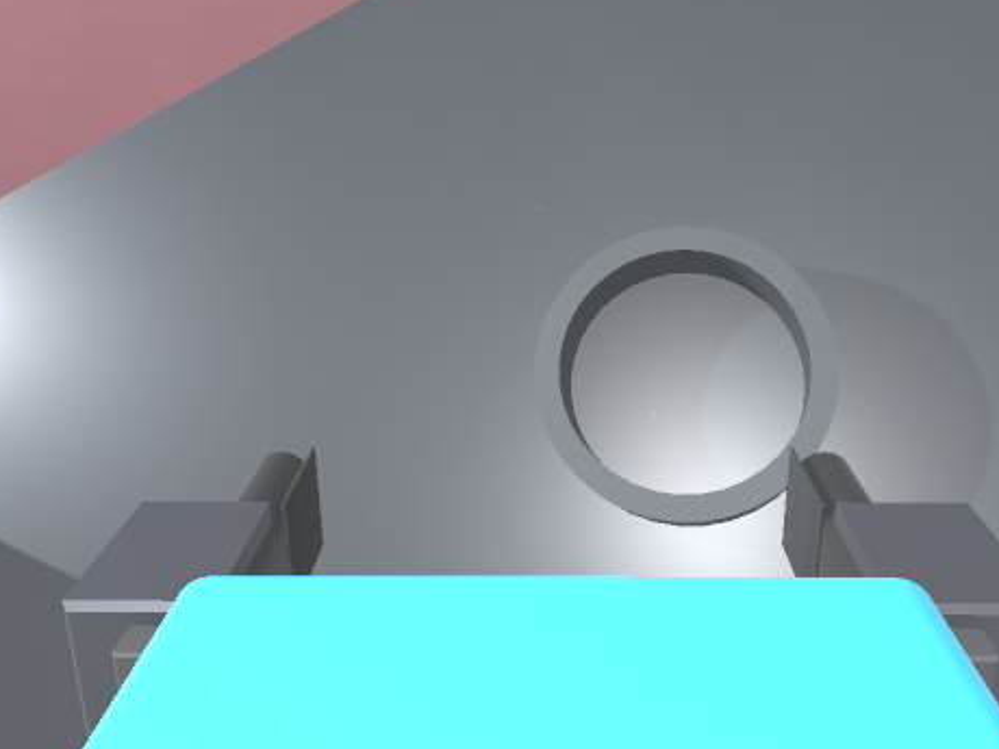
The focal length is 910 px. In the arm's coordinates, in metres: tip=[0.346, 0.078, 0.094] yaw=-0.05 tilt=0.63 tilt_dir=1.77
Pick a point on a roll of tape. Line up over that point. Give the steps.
Roll of tape: pixel (663, 261)
Spot straight below the gripper: (626, 530)
Gap right in the image ≈ 0.016 m
Gap up in the image ≈ 0.085 m
Image right, in the arm's axes = (cos(yaw), sin(yaw)) = (cos(-0.05), sin(-0.05)) = (0.999, -0.050)
Image up, in the arm's axes = (-sin(yaw), cos(yaw)) = (0.050, 0.999)
Move = gap right × image right + gap up × image up = 0.016 × (0.999, -0.050) + 0.085 × (0.050, 0.999) = (0.020, 0.084) m
Target = tip + move = (0.346, 0.078) + (0.020, 0.084) = (0.366, 0.162) m
Distance to move = √(0.020² + 0.084²) = 0.086 m
Lined up before the move (within 0.02 m)? 0.086 ≥ 0.02, so no
